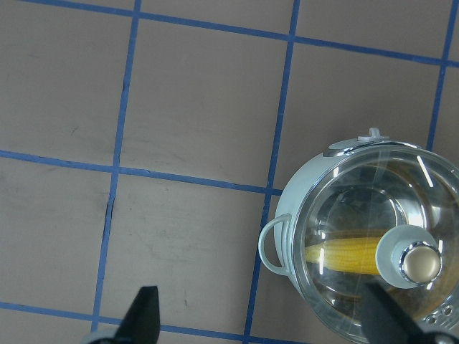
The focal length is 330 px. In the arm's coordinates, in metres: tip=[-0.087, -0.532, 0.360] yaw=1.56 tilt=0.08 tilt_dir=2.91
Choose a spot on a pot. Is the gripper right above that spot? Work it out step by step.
Pot: pixel (290, 214)
Going straight down, the gripper lands at: (235, 203)
Gap right in the image ≈ 0.064 m
Gap up in the image ≈ 0.000 m
Image right, in the arm's axes = (cos(yaw), sin(yaw)) = (cos(1.56), sin(1.56)) = (0.011, 1.000)
Image up, in the arm's axes = (-sin(yaw), cos(yaw)) = (-1.000, 0.011)
Move = gap right × image right + gap up × image up = 0.064 × (0.011, 1.000) + 0.000 × (-1.000, 0.011) = (0.001, 0.064) m
New position = tip + move = (-0.087, -0.532) + (0.001, 0.064) = (-0.086, -0.468) m
Length of the move = √(0.001² + 0.064²) = 0.064 m
Lined up (within 0.02 m)? 0.064 ≥ 0.02, so no
